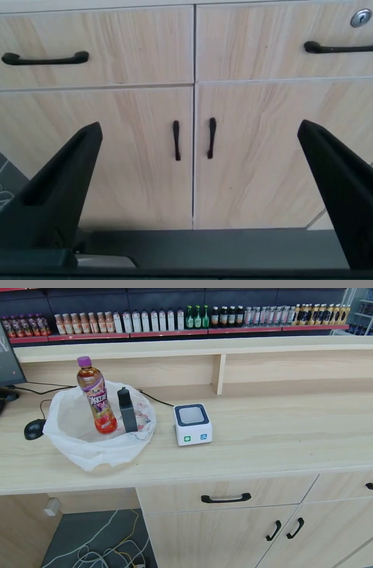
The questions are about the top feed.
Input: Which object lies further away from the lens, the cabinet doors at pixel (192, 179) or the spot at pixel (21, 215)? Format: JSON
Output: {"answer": "cabinet doors at pixel (192, 179)"}
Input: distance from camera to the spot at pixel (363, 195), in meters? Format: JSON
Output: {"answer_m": 0.080}
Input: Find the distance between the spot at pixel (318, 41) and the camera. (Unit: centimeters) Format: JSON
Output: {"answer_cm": 38.3}
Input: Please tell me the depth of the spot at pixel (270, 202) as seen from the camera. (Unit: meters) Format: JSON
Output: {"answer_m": 0.905}
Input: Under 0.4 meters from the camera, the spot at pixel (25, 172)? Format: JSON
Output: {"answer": false}
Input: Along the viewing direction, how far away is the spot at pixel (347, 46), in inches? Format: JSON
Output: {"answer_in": 15.5}
